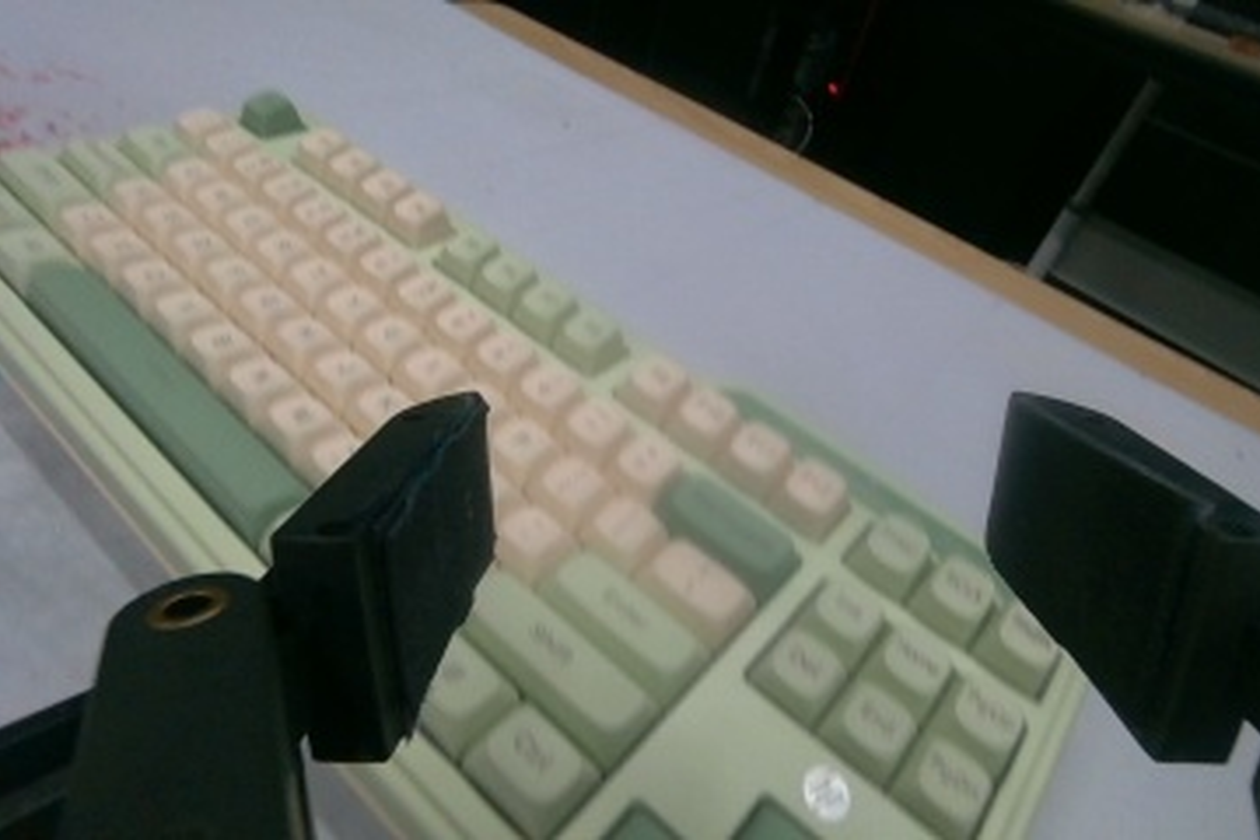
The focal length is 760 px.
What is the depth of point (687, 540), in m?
0.20
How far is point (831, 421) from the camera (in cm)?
29.9
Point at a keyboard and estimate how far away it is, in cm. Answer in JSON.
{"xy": [750, 663], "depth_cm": 17.8}
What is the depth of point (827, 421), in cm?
29.8
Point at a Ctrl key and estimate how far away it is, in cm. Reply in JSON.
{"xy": [530, 768], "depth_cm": 14.6}
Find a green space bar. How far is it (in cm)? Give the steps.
Position in the image: (236, 470)
Endpoints: (137, 421), (189, 369)
Size in pixels = sqrt((189 - 137)**2 + (421 - 369)**2) = 74 px
True size ~ 1.8 cm
Distance from the camera = focal length * true size / size in pixels = 760 * 1.8 / 74 = 18.5 cm
